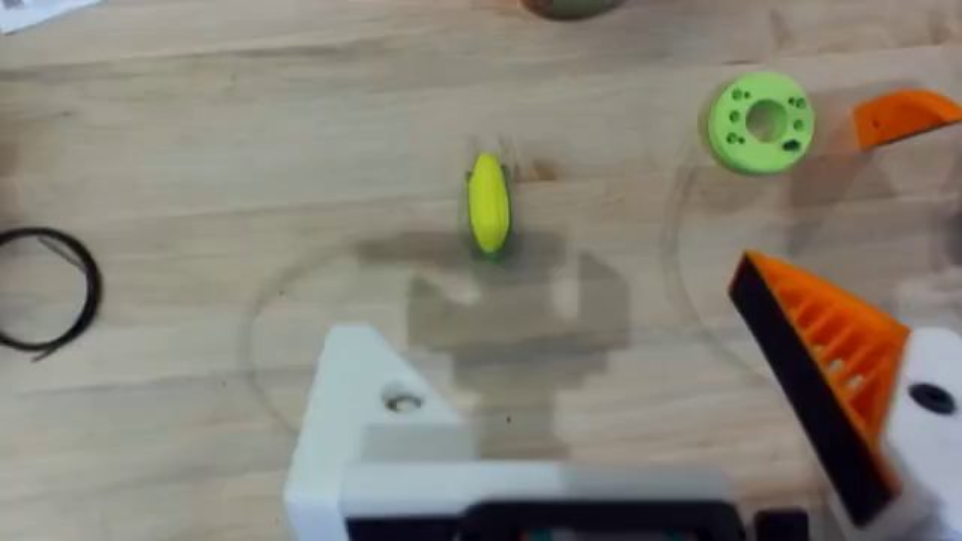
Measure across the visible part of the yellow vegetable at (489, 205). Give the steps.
Actual size ≈ 3.7 cm
Edges: (468, 205), (511, 205)
Size in the image = 511 - 468 = 43 px
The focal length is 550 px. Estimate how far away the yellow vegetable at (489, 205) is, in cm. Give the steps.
Depth = focal length · actual size / size in the image = 550 · 3.7 / 43 = 47.3 cm
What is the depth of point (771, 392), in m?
0.492
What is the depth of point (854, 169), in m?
0.518
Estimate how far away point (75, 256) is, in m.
0.470
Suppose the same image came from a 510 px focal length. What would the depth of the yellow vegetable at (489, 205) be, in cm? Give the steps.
Depth = focal length · actual size / size in the image = 510 · 3.7 / 43 = 43.9 cm
